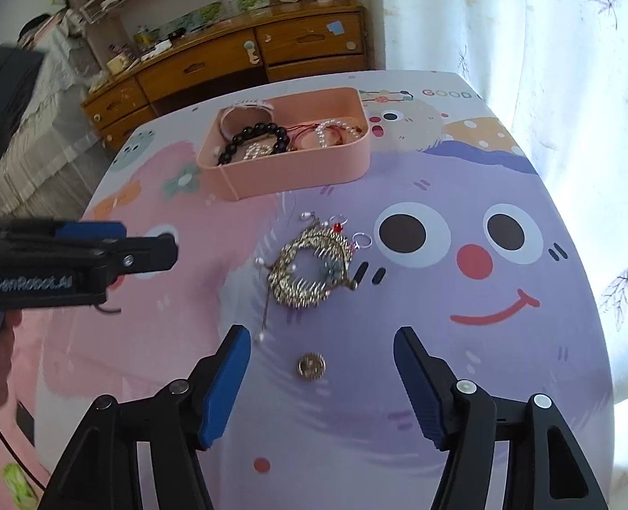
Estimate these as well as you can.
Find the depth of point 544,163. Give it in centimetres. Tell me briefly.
22.7 cm.
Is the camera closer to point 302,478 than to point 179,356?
Yes.
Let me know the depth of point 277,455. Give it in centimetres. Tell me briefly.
The depth is 15.7 cm.
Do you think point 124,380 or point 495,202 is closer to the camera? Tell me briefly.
Point 124,380, I think.
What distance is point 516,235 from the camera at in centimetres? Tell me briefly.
The depth is 21.0 cm.
